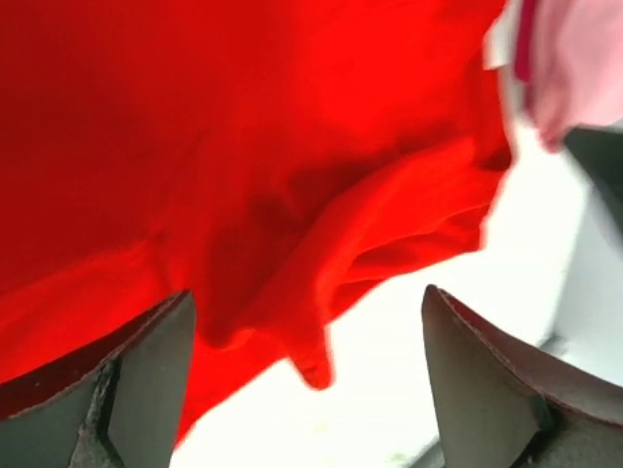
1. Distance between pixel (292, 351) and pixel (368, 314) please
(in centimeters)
Approximately 12.7 centimeters.
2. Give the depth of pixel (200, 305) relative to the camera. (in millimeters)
Approximately 186 millimeters.
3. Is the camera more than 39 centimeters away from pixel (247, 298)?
No.
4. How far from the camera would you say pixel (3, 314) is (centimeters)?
Approximately 14.6 centimeters.
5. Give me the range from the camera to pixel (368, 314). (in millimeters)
Approximately 297 millimeters.
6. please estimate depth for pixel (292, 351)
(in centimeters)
Approximately 17.6 centimeters.
